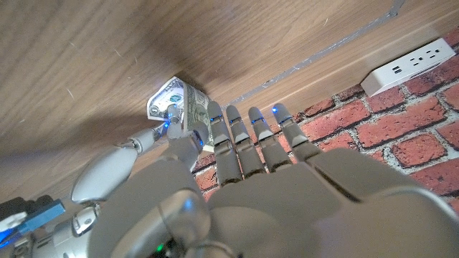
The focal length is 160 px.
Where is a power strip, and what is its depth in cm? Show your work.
Position in the image: (388, 81)
Endpoints: (402, 57), (412, 77)
Size in the image = √((412 − 402)² + (77 − 57)²) = 22 px
Physical size ≈ 4.7 cm
Distance = focal length × physical size / size in the image = 160 × 4.7 / 22 = 34.2 cm
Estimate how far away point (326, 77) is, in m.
0.32
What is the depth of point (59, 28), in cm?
10.6
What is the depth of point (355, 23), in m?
0.20
